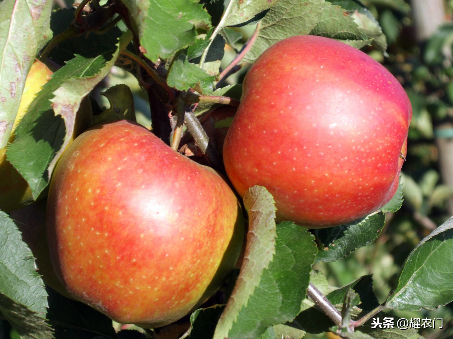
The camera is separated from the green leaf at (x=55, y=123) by 10 inches.
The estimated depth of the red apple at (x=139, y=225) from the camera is 10 inches.
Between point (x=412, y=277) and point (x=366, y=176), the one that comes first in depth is point (x=366, y=176).
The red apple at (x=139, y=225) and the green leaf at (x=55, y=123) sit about 2 inches from each other.
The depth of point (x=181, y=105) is 11 inches.
